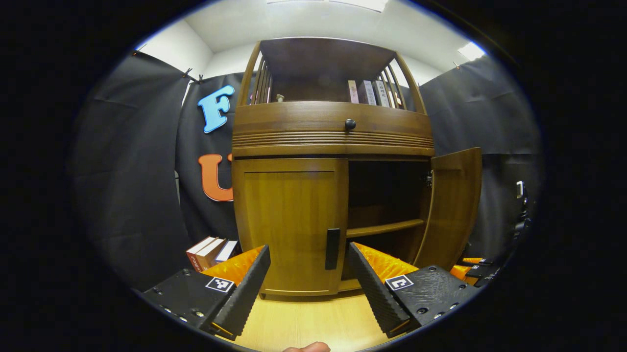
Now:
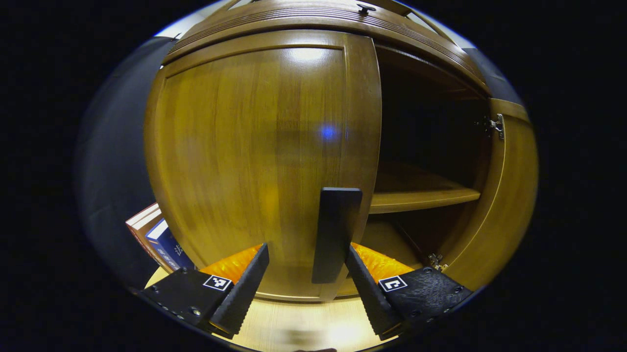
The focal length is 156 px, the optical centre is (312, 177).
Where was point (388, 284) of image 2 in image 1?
on the gripper
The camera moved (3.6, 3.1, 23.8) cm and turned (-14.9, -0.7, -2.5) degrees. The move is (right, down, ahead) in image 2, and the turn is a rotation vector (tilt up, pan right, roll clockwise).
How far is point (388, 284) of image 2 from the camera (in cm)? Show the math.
Same point in image 1: it moves with the camera, so can't triangulate
Estimated depth ≈ 6.0 cm
